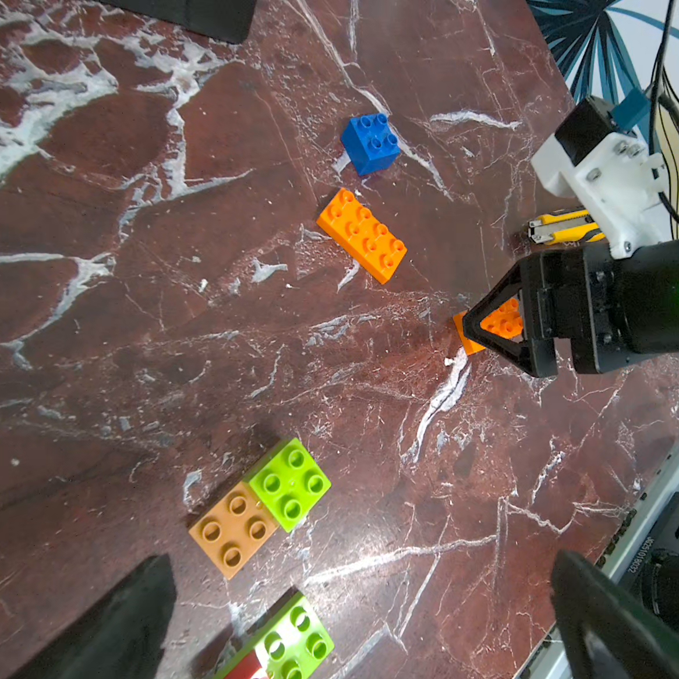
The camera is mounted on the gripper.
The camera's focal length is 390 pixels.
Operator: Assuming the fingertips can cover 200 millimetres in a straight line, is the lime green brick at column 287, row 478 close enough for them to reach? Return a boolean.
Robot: true
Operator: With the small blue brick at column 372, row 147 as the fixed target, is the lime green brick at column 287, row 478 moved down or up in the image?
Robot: up
